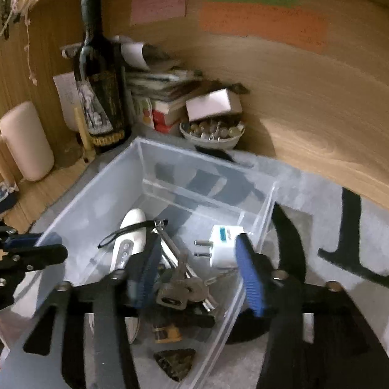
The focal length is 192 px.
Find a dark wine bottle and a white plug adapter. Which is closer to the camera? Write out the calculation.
Dark wine bottle: at (100, 89), depth: about 20.6 cm
White plug adapter: at (224, 244), depth: about 15.6 cm
Depths: 15.6 < 20.6
Closer to the camera: white plug adapter
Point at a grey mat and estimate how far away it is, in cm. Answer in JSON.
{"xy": [357, 228], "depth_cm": 20.2}
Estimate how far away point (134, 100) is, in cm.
28.1
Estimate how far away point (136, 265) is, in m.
0.084
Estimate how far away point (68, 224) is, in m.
0.144
